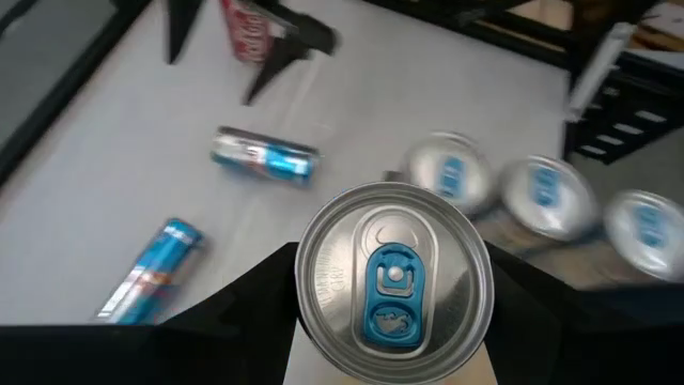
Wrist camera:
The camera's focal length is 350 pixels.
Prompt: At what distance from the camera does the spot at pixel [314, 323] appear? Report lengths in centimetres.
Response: 8.3 cm

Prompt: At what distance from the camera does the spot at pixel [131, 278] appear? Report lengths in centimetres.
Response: 36.9 cm

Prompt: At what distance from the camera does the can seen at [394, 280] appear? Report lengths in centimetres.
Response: 8.8 cm

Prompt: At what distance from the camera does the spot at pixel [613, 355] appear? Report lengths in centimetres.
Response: 4.8 cm

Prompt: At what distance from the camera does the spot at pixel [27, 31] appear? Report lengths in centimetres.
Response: 52.0 cm

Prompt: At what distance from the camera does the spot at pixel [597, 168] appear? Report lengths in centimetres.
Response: 82.6 cm

